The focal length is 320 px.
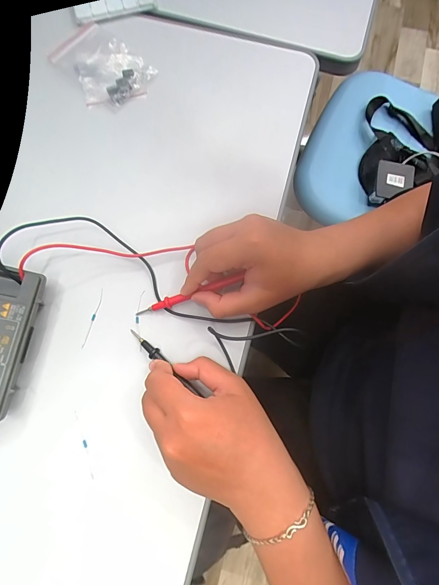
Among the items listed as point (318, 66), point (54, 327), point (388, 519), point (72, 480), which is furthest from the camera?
point (318, 66)

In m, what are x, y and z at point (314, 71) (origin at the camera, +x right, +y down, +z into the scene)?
(0.114, -0.266, 0.387)

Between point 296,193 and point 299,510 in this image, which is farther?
point 296,193

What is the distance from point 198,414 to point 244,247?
12.3 centimetres

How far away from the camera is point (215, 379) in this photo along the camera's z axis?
25.4 cm

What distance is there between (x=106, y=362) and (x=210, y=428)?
12.8cm

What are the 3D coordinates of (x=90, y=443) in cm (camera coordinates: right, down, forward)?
(-11.0, 12.9, 27.4)

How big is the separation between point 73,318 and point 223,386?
155 millimetres

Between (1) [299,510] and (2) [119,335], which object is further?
(2) [119,335]

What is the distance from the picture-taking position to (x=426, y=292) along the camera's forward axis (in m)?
0.208

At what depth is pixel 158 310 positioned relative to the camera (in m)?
0.300

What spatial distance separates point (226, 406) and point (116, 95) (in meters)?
0.338

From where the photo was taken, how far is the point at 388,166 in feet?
1.915

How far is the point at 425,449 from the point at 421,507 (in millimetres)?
34

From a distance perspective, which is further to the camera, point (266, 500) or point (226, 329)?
point (226, 329)

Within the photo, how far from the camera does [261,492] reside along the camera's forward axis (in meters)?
0.212

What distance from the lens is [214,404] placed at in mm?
222

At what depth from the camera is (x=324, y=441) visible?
34.3cm

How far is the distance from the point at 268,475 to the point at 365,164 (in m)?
0.601

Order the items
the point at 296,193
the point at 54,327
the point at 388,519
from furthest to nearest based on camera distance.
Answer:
1. the point at 296,193
2. the point at 54,327
3. the point at 388,519

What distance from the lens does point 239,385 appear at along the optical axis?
0.249 meters

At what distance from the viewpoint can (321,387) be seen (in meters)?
0.367

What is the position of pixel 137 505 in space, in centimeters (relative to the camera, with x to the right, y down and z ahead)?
(-6.7, 17.3, 26.1)
